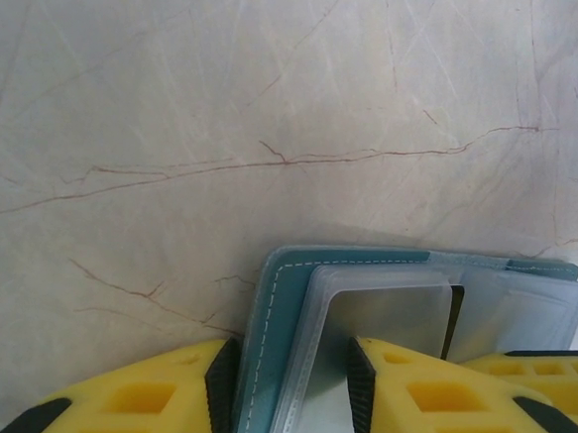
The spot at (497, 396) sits 0.063 metres from the camera.
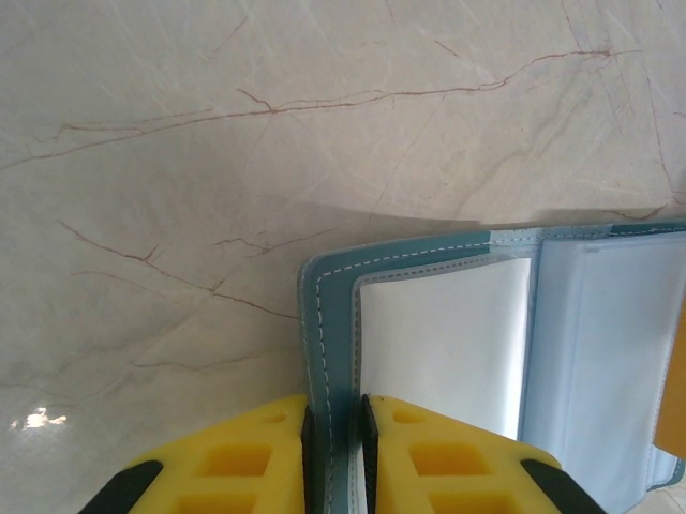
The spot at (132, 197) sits 0.080 metres from the camera.
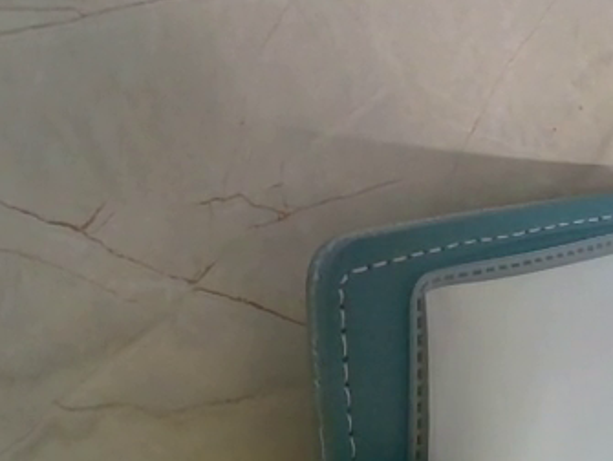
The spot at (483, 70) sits 0.099 metres from the camera.
